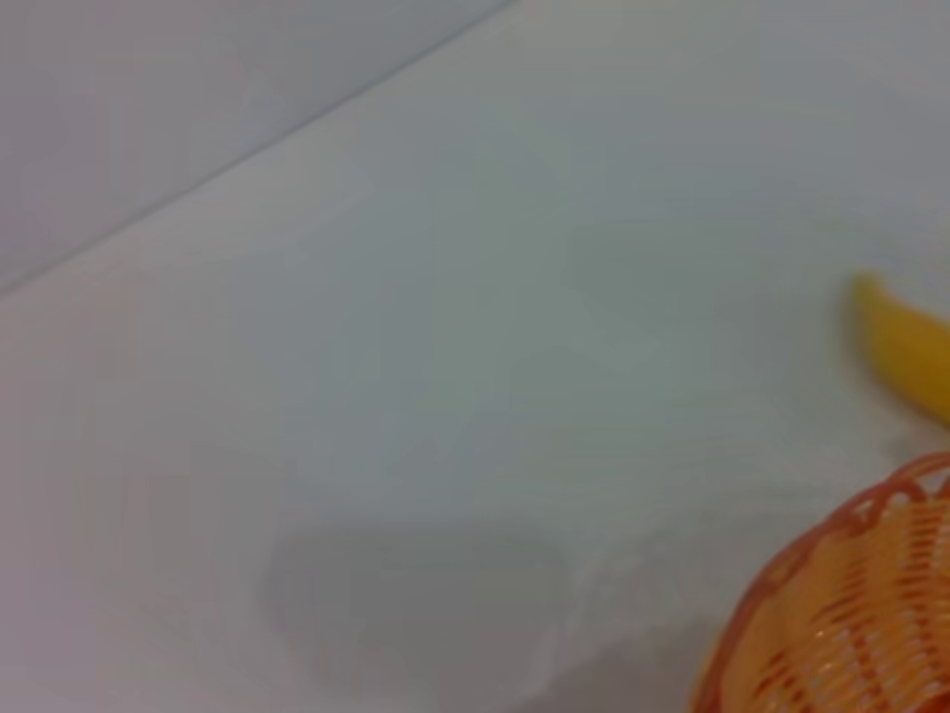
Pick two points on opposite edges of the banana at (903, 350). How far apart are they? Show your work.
Real span ≈ 3.8 cm
Opposite edges: (883, 382), (927, 313)
Span in the image = √((927 - 883)² + (382 - 313)²) = 82 px
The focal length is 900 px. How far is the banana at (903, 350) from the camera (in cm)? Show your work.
Depth = focal length · real span / span in the image = 900 · 3.8 / 82 = 41.7 cm
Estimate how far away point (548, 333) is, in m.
0.418
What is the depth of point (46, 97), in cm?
36.4
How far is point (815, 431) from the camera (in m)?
0.393
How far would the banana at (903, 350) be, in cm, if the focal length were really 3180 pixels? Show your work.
Depth = focal length · real span / span in the image = 3180 · 3.8 / 82 = 147.4 cm
